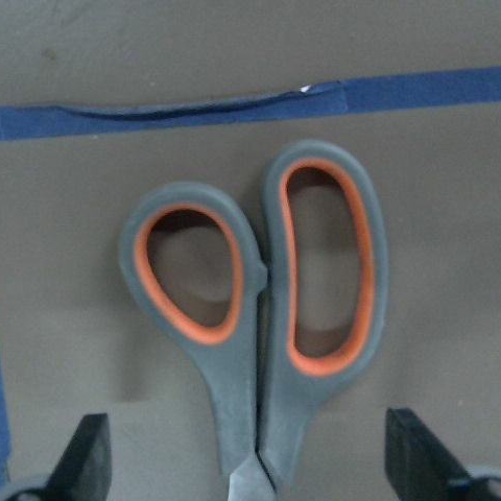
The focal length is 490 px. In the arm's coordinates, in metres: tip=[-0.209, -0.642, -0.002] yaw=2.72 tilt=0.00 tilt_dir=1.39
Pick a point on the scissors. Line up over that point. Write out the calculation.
Scissors: at (243, 386)
Spot straight below the gripper: (244, 426)
Gap right in the picture ≈ -0.001 m
Gap up in the picture ≈ 0.018 m
Picture right, in the arm's axes = (cos(yaw), sin(yaw)) = (cos(2.72), sin(2.72)) = (-0.912, 0.409)
Picture up, in the arm's axes = (-sin(yaw), cos(yaw)) = (-0.409, -0.912)
Move = gap right · picture right + gap up · picture up = -0.001 · (-0.912, 0.409) + 0.018 · (-0.409, -0.912) = (-0.006, -0.017) m
Target = tip + move = (-0.209, -0.642) + (-0.006, -0.017) = (-0.215, -0.659) m
Length of the move = √((-0.006)² + (-0.017)²) = 0.018 m
Already lined up (within 0.02 m)? 0.018 < 0.02, so yes
